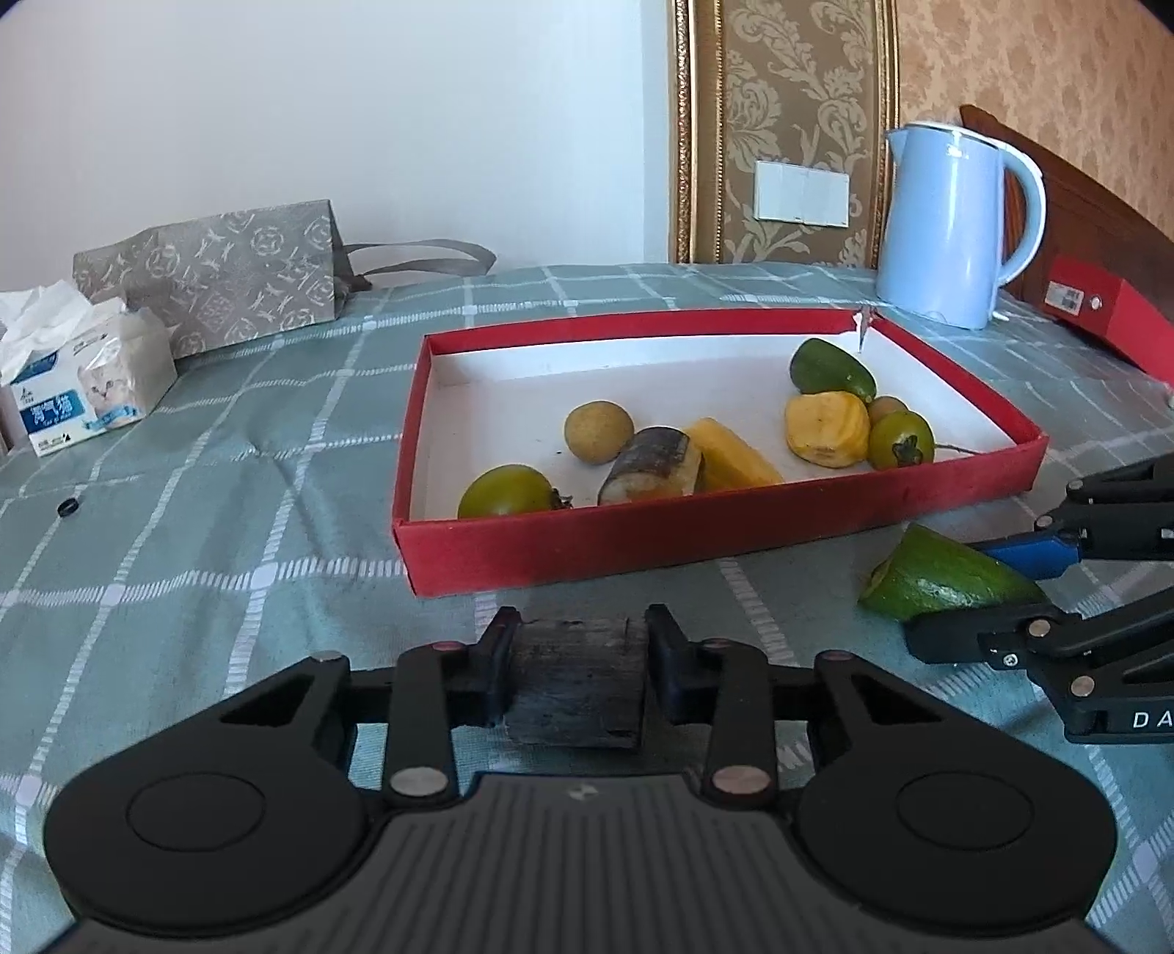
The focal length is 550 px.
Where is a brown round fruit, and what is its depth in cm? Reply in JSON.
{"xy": [596, 428], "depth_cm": 23.7}
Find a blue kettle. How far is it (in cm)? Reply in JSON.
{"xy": [943, 269], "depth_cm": 47.2}
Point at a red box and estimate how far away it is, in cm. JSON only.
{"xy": [735, 352], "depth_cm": 35.1}
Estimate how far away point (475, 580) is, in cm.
18.3
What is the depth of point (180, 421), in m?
0.313
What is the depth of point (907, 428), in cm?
22.0
